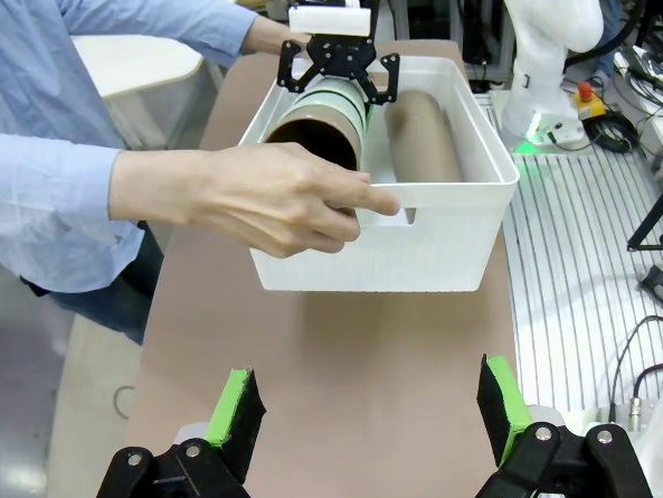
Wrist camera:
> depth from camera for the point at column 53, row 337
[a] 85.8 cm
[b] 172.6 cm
b
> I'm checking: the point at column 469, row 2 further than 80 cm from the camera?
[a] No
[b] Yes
b
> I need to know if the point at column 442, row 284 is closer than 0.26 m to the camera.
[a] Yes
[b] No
b
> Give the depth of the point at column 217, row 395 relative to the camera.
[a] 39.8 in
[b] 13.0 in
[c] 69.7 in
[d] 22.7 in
d
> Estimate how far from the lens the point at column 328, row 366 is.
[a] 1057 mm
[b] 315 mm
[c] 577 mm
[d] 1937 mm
c
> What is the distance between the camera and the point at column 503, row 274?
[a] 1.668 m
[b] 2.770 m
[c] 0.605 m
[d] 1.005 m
c
